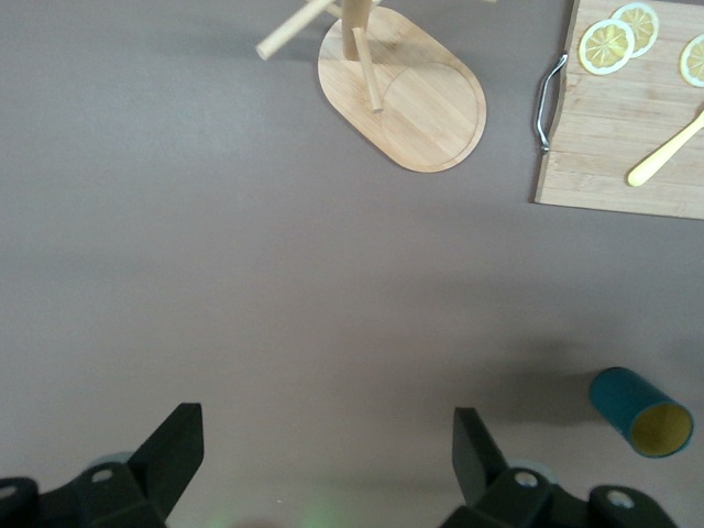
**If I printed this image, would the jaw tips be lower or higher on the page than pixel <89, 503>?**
Higher.

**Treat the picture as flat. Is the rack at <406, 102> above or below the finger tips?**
Above.

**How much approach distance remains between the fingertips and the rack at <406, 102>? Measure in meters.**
0.369 meters.

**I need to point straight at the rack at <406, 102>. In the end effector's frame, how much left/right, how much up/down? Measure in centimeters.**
7.1 centimeters right / 23.0 centimeters up.

